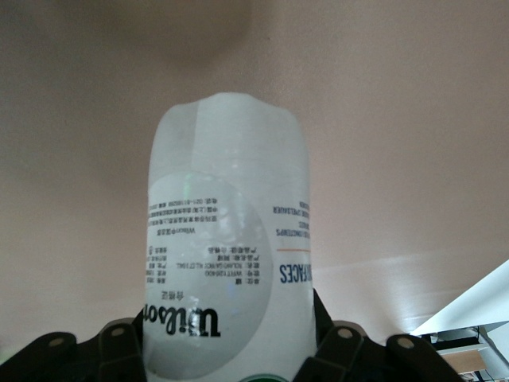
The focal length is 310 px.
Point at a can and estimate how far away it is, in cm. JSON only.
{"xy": [227, 239], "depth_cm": 10.3}
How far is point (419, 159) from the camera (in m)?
0.288
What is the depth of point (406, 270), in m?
0.520
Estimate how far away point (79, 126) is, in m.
0.210
